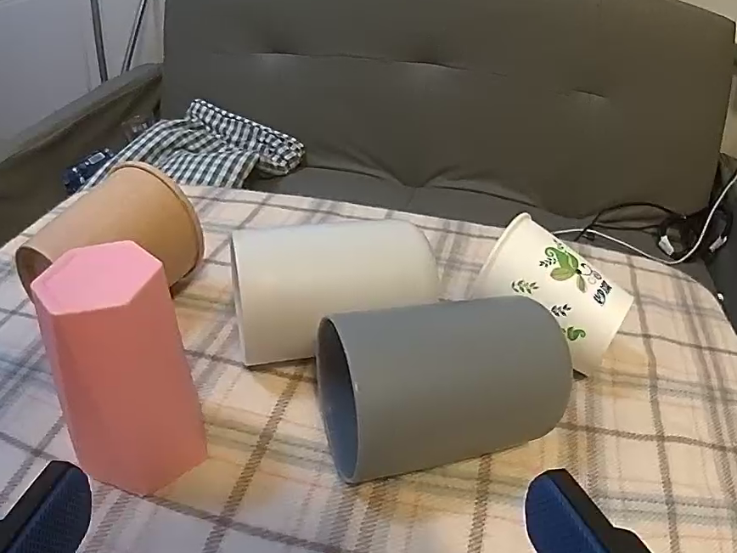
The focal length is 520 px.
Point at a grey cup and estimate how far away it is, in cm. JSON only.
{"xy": [417, 388], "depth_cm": 18.9}
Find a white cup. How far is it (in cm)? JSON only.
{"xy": [294, 277], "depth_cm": 24.7}
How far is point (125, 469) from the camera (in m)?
0.21
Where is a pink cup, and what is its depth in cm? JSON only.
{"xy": [105, 311], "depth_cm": 17.1}
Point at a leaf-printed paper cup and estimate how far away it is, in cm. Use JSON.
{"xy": [534, 265], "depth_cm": 26.0}
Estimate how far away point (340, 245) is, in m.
0.26
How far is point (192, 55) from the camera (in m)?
1.00
